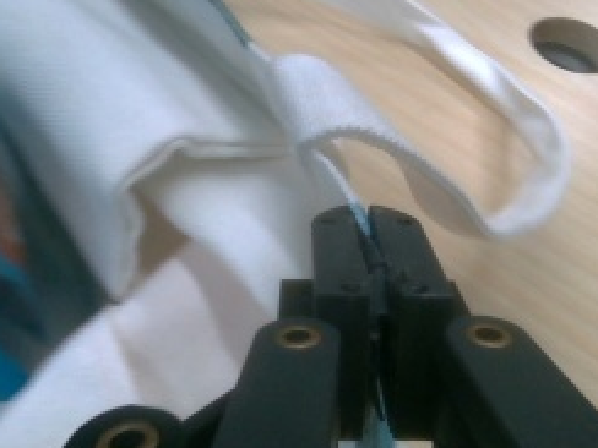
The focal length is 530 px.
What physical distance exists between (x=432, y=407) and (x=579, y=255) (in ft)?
0.57

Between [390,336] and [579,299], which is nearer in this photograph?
[390,336]

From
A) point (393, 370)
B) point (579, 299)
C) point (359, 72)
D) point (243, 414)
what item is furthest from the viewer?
point (359, 72)

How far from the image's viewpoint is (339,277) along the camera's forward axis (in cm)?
8.2

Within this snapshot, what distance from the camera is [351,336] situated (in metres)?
0.08

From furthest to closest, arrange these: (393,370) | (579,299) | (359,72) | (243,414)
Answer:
(359,72), (579,299), (393,370), (243,414)

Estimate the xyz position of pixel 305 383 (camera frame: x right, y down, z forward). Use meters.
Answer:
(0.001, 0.018, 0.062)

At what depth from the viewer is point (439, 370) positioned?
7.3 centimetres

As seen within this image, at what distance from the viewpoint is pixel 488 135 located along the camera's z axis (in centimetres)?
25.5

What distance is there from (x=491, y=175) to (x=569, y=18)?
0.14 m

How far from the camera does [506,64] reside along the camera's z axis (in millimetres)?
282

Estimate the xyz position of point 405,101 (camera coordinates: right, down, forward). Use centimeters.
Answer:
(5.4, -6.2, 26.5)

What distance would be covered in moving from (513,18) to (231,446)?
1.043ft

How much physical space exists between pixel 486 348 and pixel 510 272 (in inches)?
6.26

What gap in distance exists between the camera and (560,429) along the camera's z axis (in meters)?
0.05

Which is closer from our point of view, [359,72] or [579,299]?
[579,299]

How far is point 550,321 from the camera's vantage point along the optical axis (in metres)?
0.20

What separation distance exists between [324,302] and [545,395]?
0.103 ft

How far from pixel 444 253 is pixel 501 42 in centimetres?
14.5

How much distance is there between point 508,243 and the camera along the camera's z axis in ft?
0.73

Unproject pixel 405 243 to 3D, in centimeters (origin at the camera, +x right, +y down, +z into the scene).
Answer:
(1.8, 0.3, 9.2)

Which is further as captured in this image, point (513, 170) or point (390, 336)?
point (513, 170)

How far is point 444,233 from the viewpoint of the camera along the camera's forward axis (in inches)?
8.80
